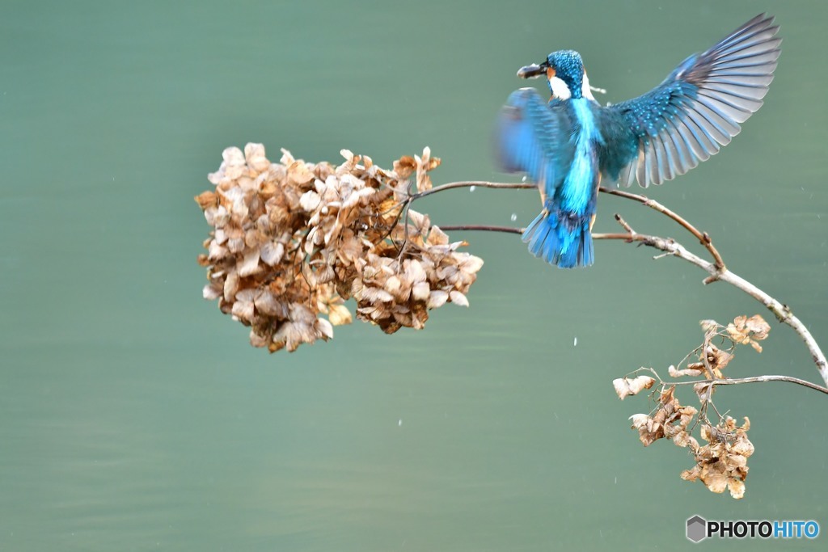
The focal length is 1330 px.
1. How far is it from the kingfisher @ 624,131 over to the dried flower cluster @ 324,246 (millimeters)? Return JSON.
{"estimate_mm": 242}
2. I'm wondering how far pixel 699,73 is from pixel 273,270. (in millimeters) Return JSON.
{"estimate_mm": 314}
3. Could you figure out which of the kingfisher @ 624,131 and the dried flower cluster @ 324,246 is farther away? Return JSON.
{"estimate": "kingfisher"}
4. depth from camera for pixel 699,73
(in millimeters) Return JSON.
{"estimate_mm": 837}
5. From pixel 568,136, how far is pixel 547,158 (millimeters)? Return JSON.
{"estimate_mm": 24}
